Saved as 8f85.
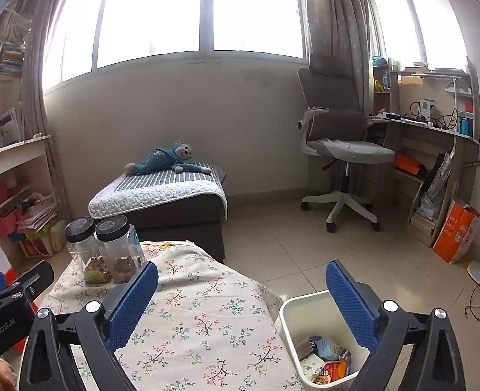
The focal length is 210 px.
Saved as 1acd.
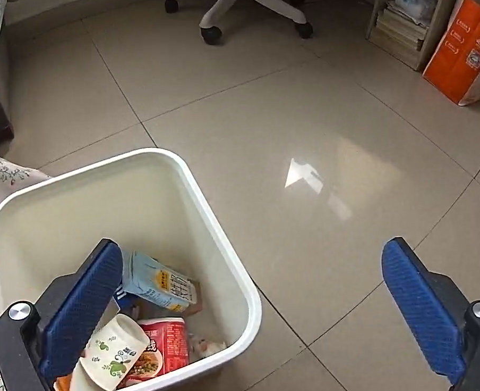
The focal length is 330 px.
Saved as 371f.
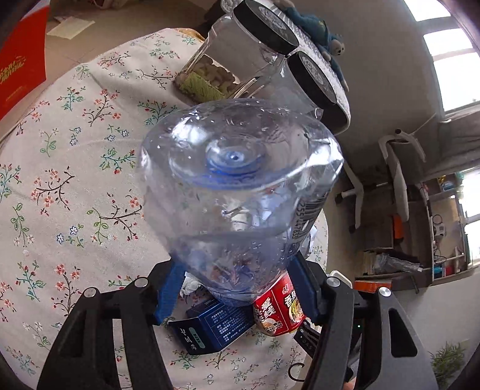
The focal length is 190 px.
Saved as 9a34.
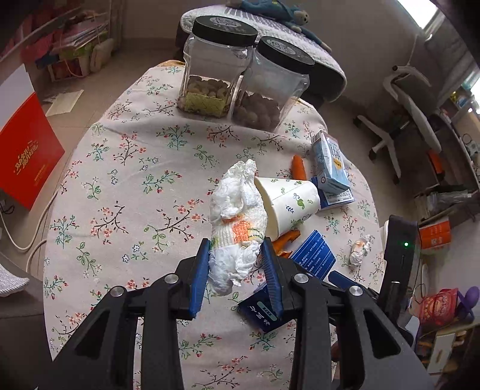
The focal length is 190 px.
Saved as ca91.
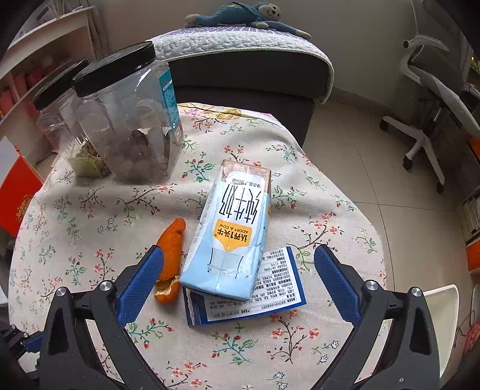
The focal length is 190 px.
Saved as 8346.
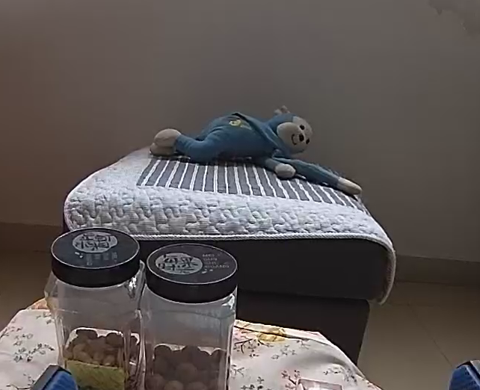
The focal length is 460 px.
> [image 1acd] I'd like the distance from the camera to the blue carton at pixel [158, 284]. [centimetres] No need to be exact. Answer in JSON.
{"estimate_cm": 39}
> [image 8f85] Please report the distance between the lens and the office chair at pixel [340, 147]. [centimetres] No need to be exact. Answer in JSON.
{"estimate_cm": 95}
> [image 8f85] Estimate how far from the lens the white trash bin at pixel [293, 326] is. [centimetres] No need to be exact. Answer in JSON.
{"estimate_cm": 41}
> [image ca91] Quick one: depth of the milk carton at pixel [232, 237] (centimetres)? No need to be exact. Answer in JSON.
{"estimate_cm": 13}
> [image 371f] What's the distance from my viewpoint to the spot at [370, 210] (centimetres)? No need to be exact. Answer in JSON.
{"estimate_cm": 140}
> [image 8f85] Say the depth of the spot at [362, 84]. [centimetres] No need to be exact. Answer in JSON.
{"estimate_cm": 119}
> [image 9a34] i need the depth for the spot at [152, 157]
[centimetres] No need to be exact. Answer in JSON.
{"estimate_cm": 24}
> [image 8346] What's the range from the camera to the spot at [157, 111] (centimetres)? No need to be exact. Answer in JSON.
{"estimate_cm": 132}
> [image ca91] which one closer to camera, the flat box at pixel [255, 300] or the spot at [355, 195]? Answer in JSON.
{"estimate": "flat box at pixel [255, 300]"}
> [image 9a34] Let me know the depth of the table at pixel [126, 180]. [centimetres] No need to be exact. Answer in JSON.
{"estimate_cm": 22}
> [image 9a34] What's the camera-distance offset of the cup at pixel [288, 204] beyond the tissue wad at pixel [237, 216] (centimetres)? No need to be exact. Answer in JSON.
{"estimate_cm": 9}
